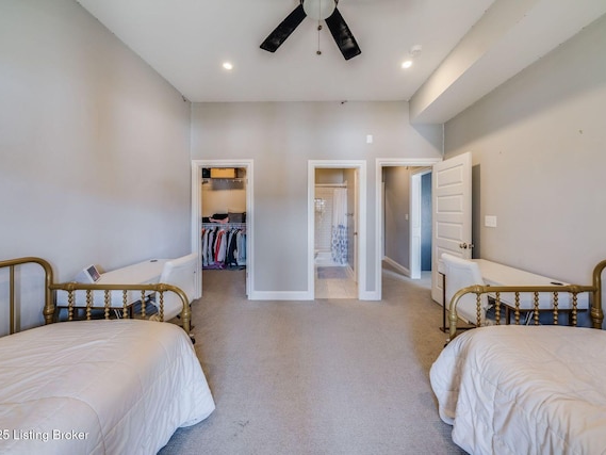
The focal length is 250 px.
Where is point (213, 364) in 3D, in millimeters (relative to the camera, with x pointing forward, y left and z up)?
(2026, 722, -1115)

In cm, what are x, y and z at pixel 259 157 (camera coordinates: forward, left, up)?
(346, 60, 98)

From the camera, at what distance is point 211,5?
6.14 feet

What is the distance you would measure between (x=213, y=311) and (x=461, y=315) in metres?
2.71

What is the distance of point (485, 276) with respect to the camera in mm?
2028

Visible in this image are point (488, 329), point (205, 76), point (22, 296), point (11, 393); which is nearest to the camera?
point (11, 393)

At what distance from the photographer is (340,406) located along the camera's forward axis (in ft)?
5.16

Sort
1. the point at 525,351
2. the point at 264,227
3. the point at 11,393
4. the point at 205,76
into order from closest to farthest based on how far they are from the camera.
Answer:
the point at 11,393 → the point at 525,351 → the point at 205,76 → the point at 264,227

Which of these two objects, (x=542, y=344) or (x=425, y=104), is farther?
(x=425, y=104)

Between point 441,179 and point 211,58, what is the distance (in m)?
3.03

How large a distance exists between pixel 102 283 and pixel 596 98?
3.54m

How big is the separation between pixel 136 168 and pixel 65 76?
33.6 inches

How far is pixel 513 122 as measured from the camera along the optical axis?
87.5 inches

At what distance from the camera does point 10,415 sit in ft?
2.54

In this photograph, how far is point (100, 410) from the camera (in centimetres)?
86

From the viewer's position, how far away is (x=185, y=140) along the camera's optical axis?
340cm

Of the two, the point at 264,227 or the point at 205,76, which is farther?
the point at 264,227

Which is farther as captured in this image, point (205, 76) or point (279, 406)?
point (205, 76)

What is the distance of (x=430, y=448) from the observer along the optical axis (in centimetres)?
129

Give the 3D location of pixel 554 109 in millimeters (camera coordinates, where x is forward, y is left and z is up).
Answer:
(1840, -1952, 917)

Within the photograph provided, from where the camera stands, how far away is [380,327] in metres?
2.62

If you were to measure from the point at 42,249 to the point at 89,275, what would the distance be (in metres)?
0.30

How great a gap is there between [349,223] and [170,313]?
417cm
